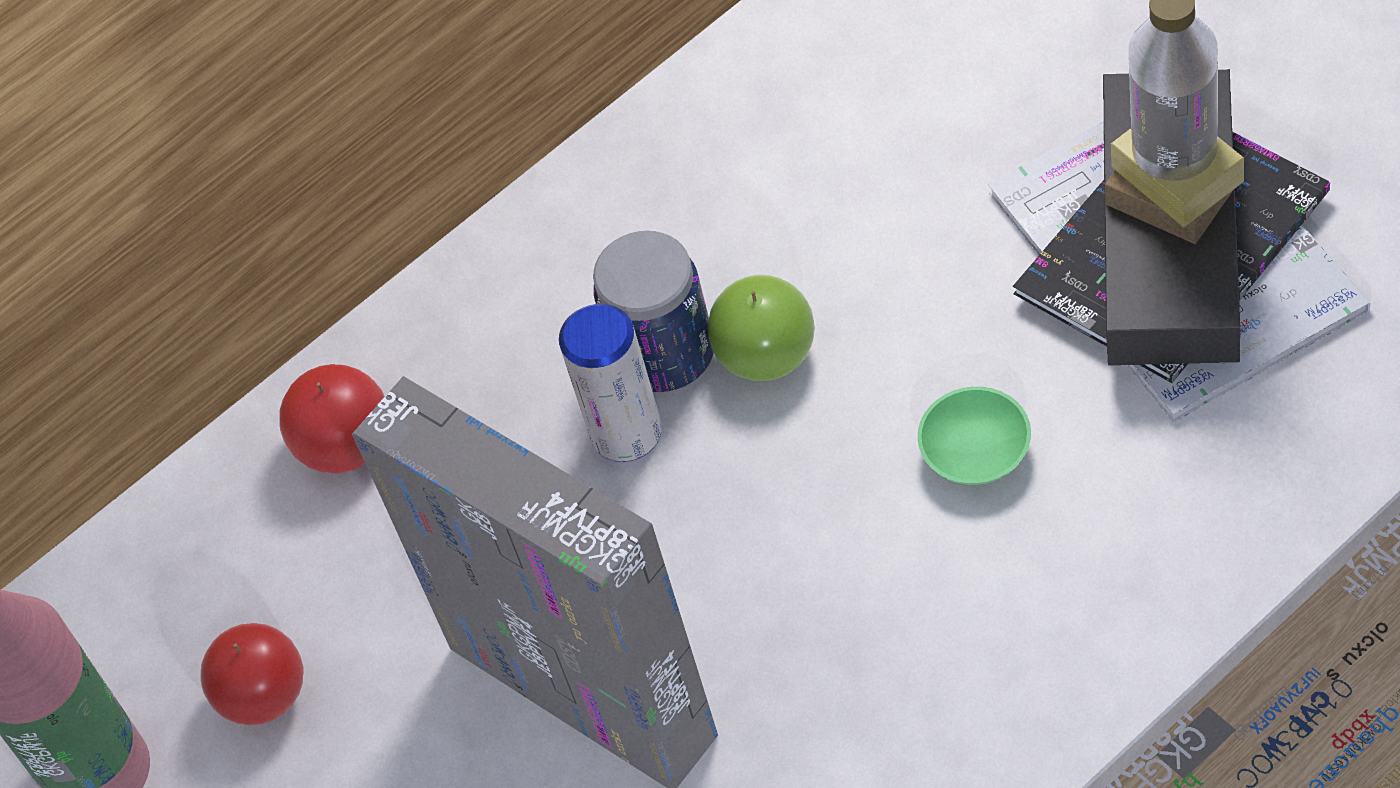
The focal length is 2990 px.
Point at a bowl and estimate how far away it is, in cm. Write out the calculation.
Pixel: (974, 435)
Edges: (917, 435), (1030, 435)
Size in the image = 1030 - 917 = 113 px
True size ≈ 8.0 cm
Distance from the camera = focal length × true size / size in the image = 2990 × 8.0 / 113 = 211.7 cm
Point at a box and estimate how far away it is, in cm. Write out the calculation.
Pixel: (541, 581)
Edges: (368, 469), (701, 682)
Size in the image = √((701 - 368)² + (682 - 469)²) = 395 px
True size ≈ 26.1 cm
Distance from the camera = focal length × true size / size in the image = 2990 × 26.1 / 395 = 197.6 cm
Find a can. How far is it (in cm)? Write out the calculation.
Pixel: (610, 382)
Edges: (575, 393), (646, 371)
Size in the image = √((646 - 575)² + (393 - 371)²) = 74 px
True size ≈ 5.2 cm
Distance from the camera = focal length × true size / size in the image = 2990 × 5.2 / 74 = 210.1 cm
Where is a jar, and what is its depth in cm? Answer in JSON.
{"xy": [658, 304], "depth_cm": 210.7}
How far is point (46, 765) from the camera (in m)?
2.001
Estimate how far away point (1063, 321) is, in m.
2.164
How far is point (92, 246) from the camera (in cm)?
253.8
